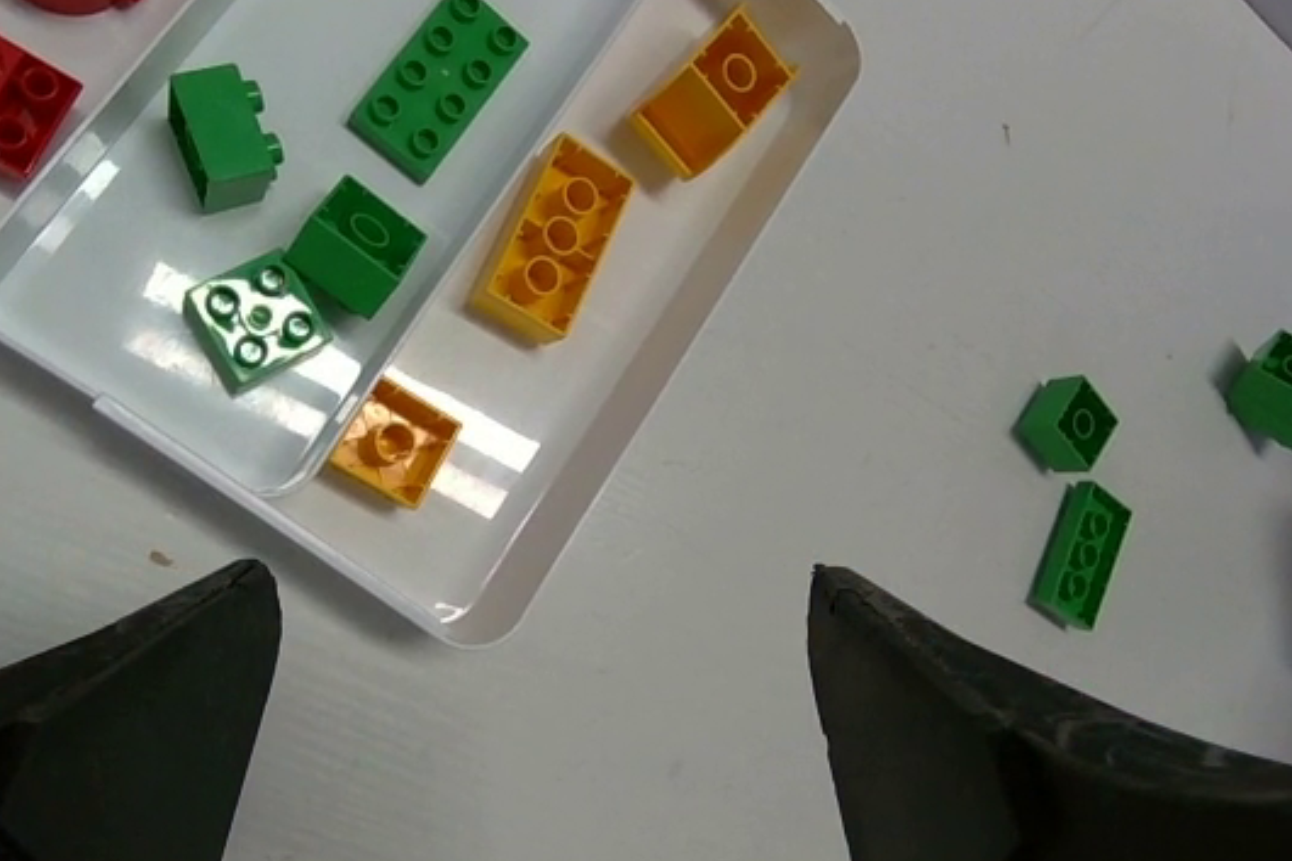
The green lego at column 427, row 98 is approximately 3.1 centimetres in width.
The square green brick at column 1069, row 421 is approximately 4.1 centimetres in width.
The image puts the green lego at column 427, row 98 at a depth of 31.6 centimetres.
